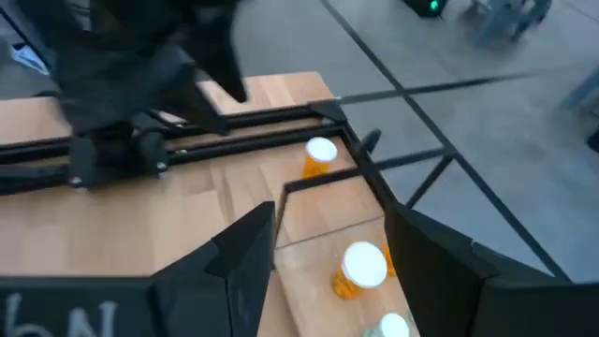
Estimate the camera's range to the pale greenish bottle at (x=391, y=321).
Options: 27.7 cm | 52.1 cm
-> 27.7 cm
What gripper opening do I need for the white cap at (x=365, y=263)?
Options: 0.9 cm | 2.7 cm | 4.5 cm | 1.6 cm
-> 4.5 cm
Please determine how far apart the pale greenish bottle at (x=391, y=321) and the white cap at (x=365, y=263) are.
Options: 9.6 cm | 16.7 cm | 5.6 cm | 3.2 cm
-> 5.6 cm
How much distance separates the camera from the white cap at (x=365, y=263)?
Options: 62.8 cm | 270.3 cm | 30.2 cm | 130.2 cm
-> 30.2 cm
